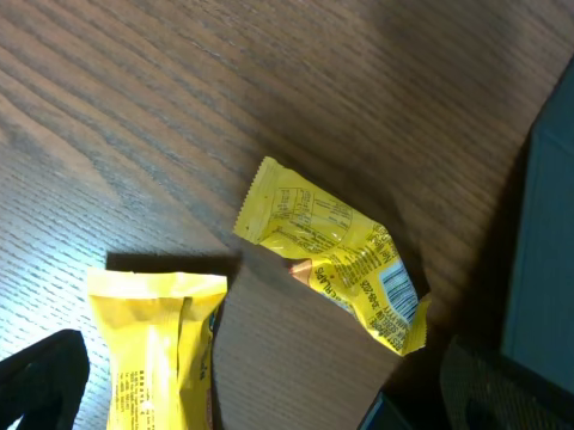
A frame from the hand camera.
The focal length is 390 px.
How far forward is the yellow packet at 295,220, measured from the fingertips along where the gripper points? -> 76 mm along the approach axis.
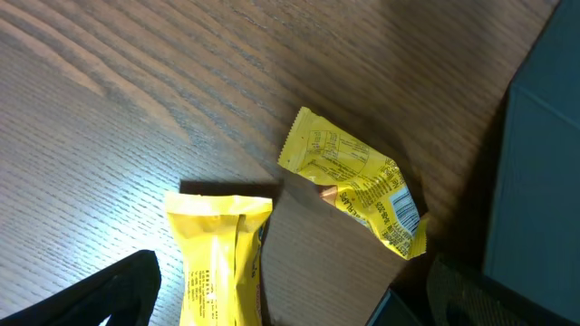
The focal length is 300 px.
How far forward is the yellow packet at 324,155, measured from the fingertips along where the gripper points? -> 77 mm along the approach axis.
